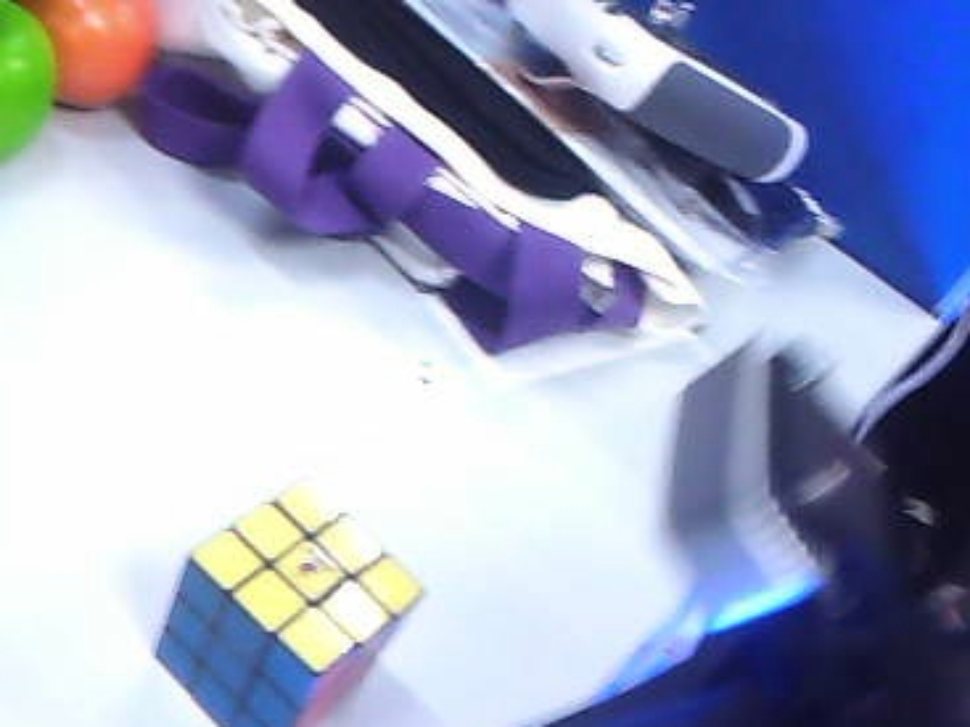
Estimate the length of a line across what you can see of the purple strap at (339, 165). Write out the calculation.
Actual span ≈ 25.1 cm
Edges: (172, 63), (603, 326)
Span in pixels = √((603 - 172)² + (326 - 63)²) = 505 px
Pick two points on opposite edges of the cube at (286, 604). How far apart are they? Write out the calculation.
Actual span ≈ 7.9 cm
Edges: (197, 699), (361, 526)
Span in pixels = √((361 - 197)² + (699 - 526)²) = 238 px
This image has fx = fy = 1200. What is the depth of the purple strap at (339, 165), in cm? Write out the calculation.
Distance = focal length · actual span / span in pixels = 1200 · 25.1 / 505 = 59.6 cm
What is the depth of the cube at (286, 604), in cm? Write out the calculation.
Distance = focal length · actual span / span in pixels = 1200 · 7.9 / 238 = 39.8 cm
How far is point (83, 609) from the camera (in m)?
0.414
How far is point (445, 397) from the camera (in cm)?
55.2
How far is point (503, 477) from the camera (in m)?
0.528
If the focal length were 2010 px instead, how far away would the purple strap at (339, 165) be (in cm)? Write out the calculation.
Distance = focal length · actual span / span in pixels = 2010 · 25.1 / 505 = 99.9 cm
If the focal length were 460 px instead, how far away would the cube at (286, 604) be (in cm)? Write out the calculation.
Distance = focal length · actual span / span in pixels = 460 · 7.9 / 238 = 15.3 cm
